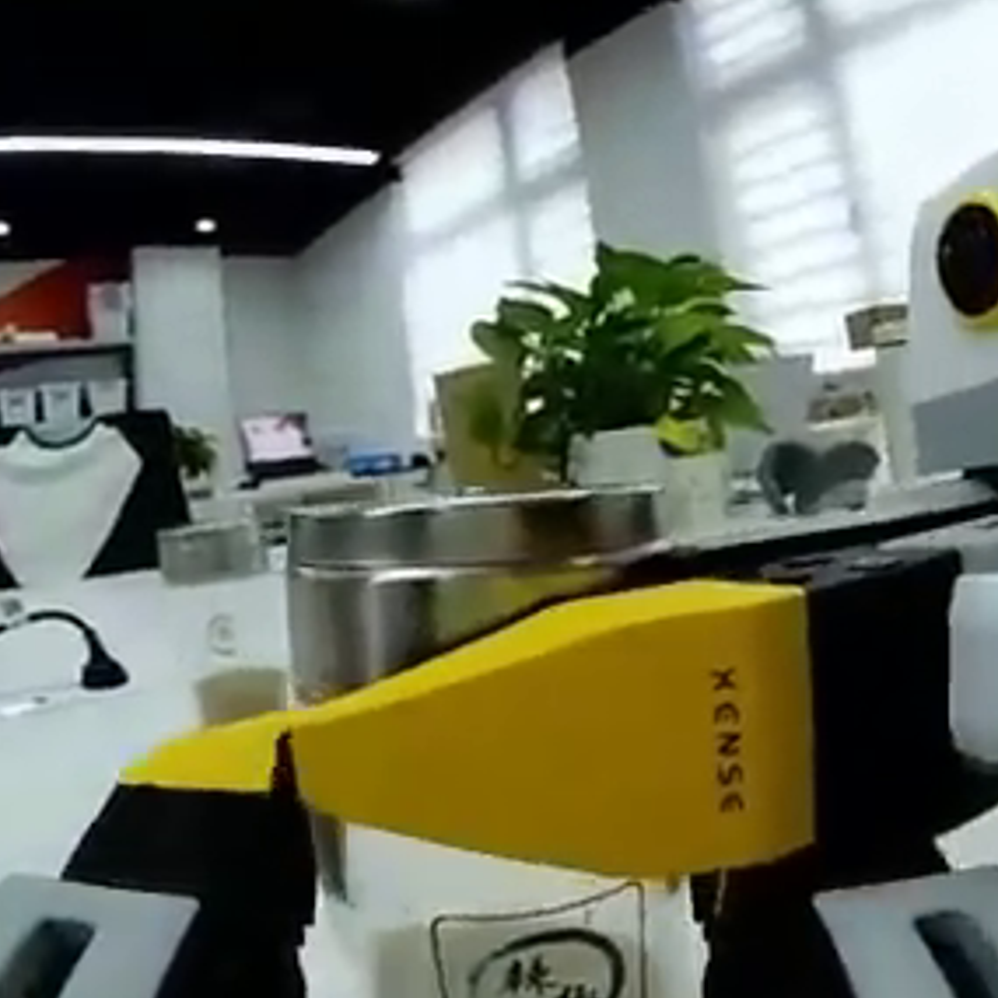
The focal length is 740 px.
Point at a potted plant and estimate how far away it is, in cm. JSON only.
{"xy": [618, 386], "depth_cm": 87.6}
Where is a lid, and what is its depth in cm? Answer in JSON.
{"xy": [541, 527], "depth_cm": 8.5}
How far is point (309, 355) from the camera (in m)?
5.665
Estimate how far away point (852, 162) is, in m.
2.213
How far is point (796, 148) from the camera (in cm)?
237.8
